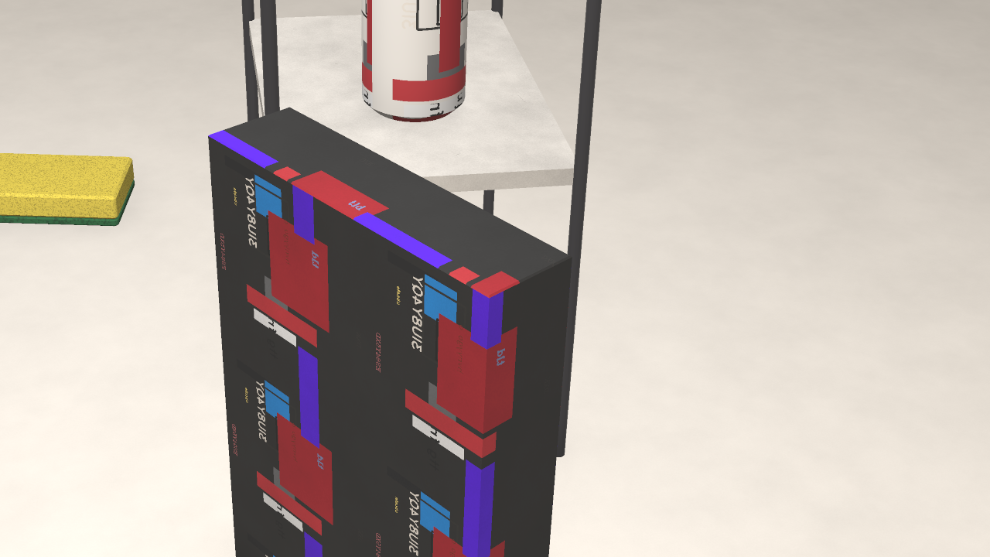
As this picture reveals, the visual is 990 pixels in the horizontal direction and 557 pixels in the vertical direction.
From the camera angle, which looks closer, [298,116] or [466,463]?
[466,463]

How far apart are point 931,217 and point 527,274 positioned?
2.404 feet

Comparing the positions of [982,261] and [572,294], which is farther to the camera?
[982,261]

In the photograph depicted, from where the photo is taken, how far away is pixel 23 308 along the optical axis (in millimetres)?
1100

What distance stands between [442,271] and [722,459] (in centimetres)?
40.4

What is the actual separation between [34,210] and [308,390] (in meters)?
0.535

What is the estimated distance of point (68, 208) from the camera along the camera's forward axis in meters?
1.197

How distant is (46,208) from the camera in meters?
1.196

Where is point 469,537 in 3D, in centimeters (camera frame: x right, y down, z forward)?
(-1.2, 11.9, 69.3)

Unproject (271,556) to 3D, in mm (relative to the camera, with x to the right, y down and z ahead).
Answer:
(-125, 156, 844)

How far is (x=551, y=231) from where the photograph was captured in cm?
122.8

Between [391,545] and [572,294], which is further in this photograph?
[572,294]

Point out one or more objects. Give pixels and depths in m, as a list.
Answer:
- sponge (64,189): 1.200 m

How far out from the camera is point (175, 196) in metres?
1.252

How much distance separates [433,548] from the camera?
0.718 metres

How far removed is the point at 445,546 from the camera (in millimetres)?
710

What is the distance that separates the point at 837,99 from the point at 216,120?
23.52 inches

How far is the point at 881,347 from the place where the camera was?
1102 millimetres
